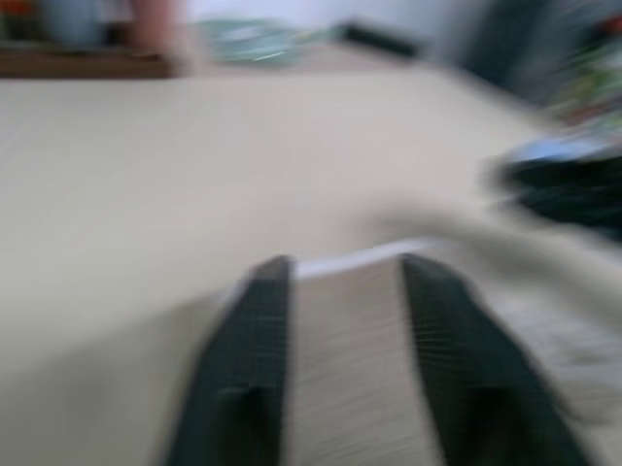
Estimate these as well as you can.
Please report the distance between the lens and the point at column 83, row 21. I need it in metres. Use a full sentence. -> The distance from the camera to the point at column 83, row 21 is 0.343 metres.
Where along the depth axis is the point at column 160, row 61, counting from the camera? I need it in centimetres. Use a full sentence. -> From the lens, the point at column 160, row 61 is about 39.7 centimetres away.
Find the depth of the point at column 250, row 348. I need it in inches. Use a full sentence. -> The camera sees the point at column 250, row 348 at a depth of 2.7 inches.
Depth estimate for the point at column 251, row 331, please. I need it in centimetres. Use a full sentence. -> The distance between the lens and the point at column 251, row 331 is 7.0 centimetres.
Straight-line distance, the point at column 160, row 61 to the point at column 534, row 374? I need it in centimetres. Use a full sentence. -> The straight-line distance between the point at column 160, row 61 and the point at column 534, row 374 is 43.6 centimetres.
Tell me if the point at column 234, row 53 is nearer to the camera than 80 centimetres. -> yes
